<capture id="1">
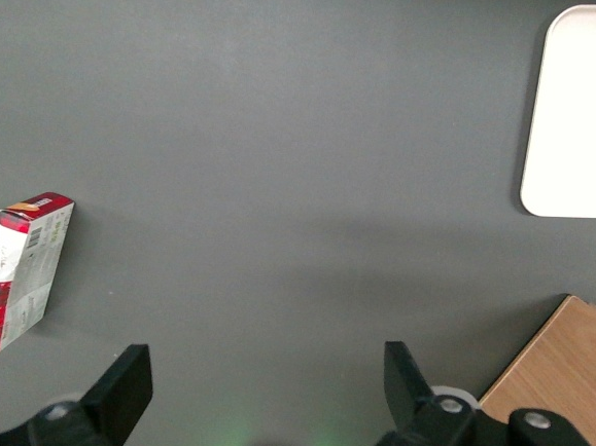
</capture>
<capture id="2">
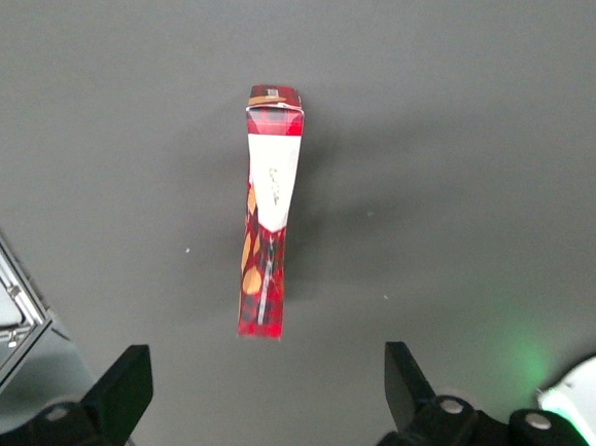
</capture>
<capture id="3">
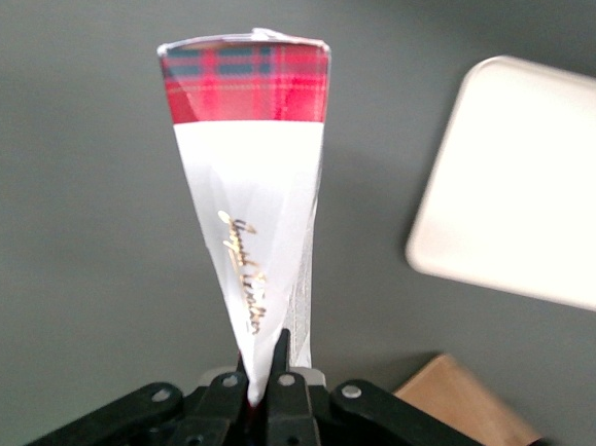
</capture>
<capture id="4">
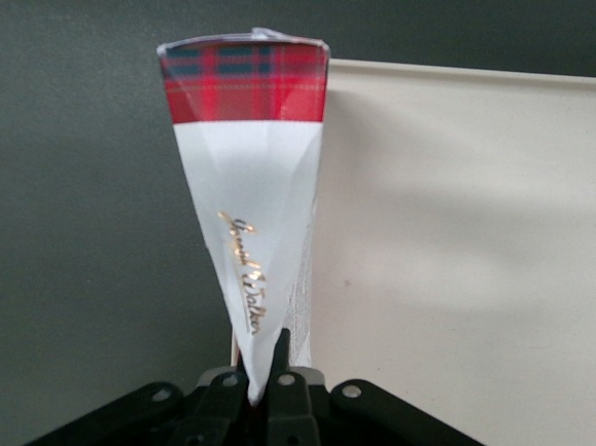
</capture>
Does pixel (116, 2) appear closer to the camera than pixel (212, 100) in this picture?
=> nope
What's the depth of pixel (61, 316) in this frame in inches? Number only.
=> 10.5
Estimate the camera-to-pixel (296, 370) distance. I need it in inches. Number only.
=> 5.3
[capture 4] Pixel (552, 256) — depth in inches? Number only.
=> 9.5
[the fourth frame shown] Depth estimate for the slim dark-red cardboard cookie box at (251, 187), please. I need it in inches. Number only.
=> 4.4
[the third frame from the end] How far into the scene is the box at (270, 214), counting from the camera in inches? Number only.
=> 12.3
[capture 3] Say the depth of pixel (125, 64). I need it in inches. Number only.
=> 17.5
